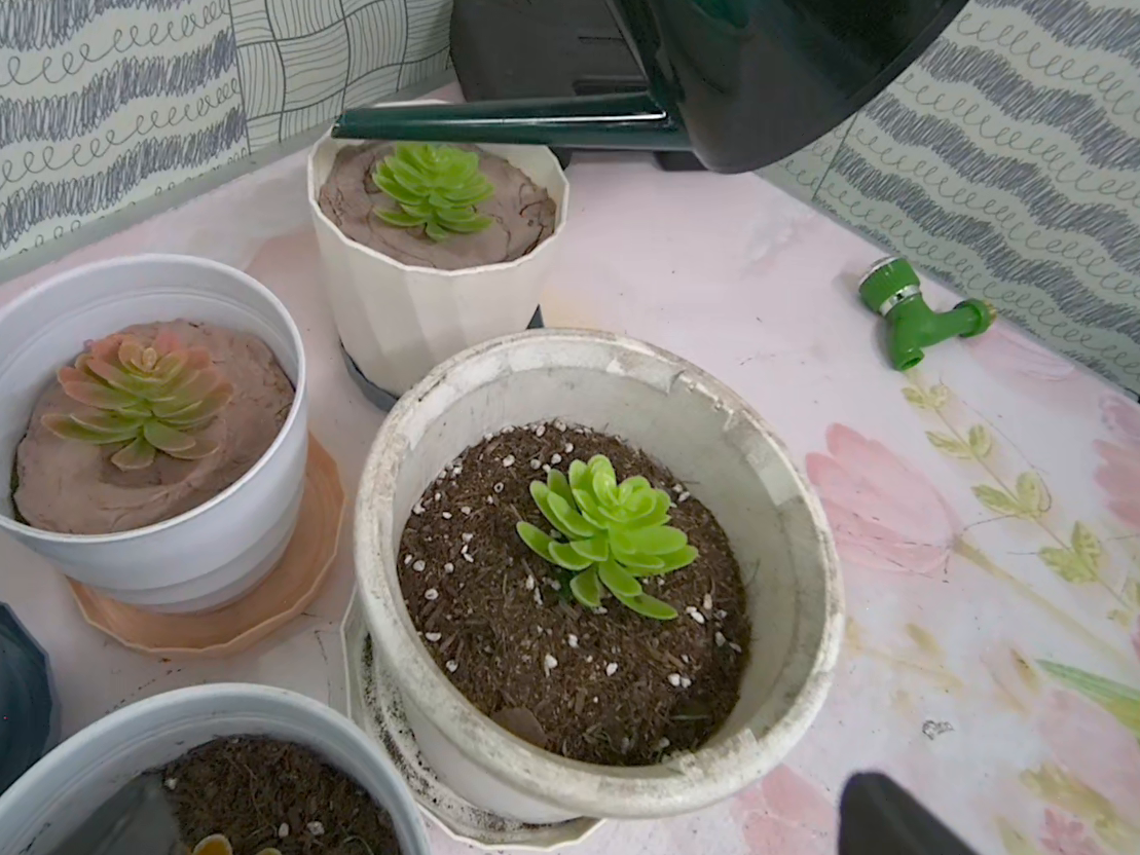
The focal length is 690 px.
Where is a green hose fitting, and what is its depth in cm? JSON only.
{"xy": [917, 320], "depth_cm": 51.9}
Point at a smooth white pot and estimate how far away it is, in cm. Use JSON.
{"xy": [132, 549], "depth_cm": 23.4}
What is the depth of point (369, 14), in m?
0.591
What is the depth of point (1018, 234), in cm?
60.2
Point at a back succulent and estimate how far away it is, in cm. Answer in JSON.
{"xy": [433, 187], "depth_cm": 35.3}
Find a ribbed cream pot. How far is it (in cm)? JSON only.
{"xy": [433, 304], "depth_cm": 33.1}
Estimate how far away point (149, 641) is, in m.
0.314
